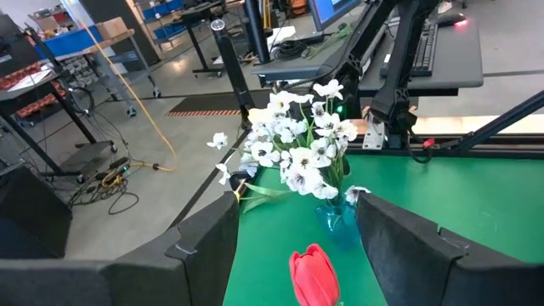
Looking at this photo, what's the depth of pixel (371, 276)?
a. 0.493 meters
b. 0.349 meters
a
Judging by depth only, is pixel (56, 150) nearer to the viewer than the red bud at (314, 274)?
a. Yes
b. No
b
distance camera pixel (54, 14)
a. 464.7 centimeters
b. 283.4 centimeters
a
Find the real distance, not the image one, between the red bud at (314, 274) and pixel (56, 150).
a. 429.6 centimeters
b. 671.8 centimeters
a
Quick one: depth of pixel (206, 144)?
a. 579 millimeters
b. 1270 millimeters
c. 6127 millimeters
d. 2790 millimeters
d
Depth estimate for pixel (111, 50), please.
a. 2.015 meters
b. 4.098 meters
b
